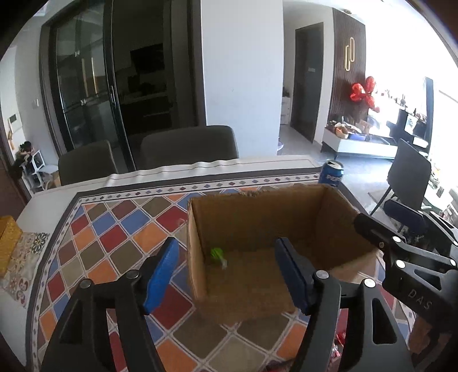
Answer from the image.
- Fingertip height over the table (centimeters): 19.2
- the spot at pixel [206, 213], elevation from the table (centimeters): 12.0
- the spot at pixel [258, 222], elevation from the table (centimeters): 8.7
